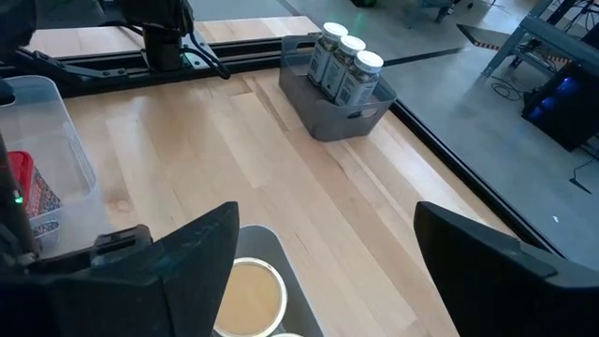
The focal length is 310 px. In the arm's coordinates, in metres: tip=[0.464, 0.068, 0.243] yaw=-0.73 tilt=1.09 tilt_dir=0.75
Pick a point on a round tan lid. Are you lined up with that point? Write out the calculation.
Round tan lid: pixel (255, 299)
Spot straight below the gripper: (282, 323)
Offset right in the picture ≈ -0.019 m
Offset up in the picture ≈ 0.015 m
Picture right, in the arm's axes = (cos(yaw), sin(yaw)) = (cos(-0.73), sin(-0.73)) = (0.745, -0.667)
Picture up, in the arm's axes = (-sin(yaw), cos(yaw)) = (0.667, 0.745)
Move = offset right × picture right + offset up × picture up = -0.019 × (0.745, -0.667) + 0.015 × (0.667, 0.745) = (-0.004, 0.024) m
New position = tip + move = (0.464, 0.068) + (-0.004, 0.024) = (0.460, 0.092) m
Length of the move = √((-0.004)² + 0.024²) = 0.024 m
Lined up (within 0.02 m)? 0.024 ≥ 0.02, so no
